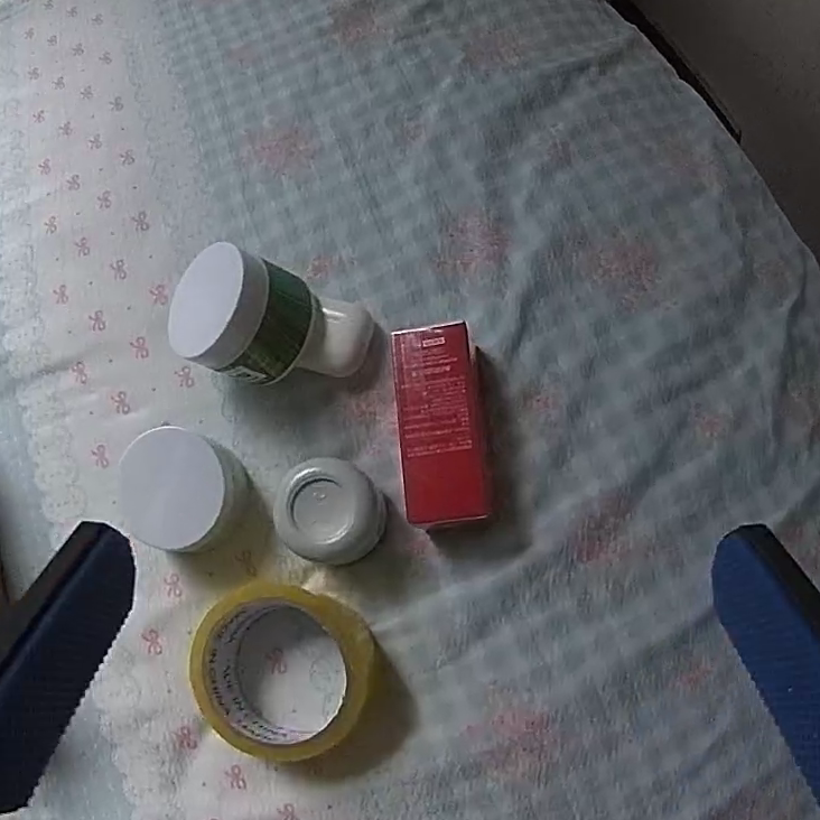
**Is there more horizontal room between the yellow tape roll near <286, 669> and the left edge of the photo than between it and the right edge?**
No

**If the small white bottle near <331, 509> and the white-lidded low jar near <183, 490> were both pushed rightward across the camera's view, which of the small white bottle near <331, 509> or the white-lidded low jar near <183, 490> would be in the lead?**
The small white bottle

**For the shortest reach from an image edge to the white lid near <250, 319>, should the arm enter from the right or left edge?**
Left

